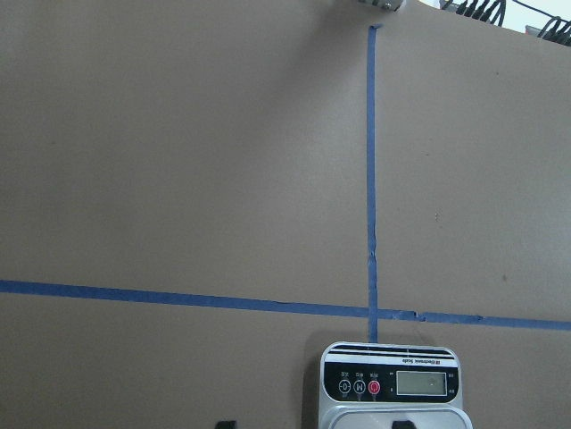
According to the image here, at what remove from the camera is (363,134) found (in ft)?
1.55

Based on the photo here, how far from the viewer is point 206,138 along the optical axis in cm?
42.2

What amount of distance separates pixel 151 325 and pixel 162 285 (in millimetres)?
36

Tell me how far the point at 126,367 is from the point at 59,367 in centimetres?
5.2

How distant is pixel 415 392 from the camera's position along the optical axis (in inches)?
15.58

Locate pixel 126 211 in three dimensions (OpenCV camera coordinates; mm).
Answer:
(-148, -5, 385)

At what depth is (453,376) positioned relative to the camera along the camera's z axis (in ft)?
1.34

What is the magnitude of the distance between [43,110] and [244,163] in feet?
0.64

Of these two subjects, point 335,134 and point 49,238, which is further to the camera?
point 335,134

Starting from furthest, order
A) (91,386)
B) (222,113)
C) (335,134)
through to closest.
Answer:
1. (335,134)
2. (222,113)
3. (91,386)

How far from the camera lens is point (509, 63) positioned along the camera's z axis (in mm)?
562

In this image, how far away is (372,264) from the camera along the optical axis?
0.44m

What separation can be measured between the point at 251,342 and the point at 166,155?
0.20 metres

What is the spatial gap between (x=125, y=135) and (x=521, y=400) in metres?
0.49

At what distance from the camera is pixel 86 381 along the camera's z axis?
0.34m

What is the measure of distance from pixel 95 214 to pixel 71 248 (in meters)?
0.04

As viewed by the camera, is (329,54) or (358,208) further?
(329,54)

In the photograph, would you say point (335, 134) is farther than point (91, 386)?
Yes

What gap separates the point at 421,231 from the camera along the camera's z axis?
18.19 inches

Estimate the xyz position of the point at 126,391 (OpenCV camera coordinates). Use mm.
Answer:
(-134, 147, 349)

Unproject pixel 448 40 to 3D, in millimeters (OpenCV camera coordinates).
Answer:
(212, -230, 542)

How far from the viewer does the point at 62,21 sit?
0.41 metres

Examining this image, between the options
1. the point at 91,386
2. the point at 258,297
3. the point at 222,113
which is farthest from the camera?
the point at 222,113
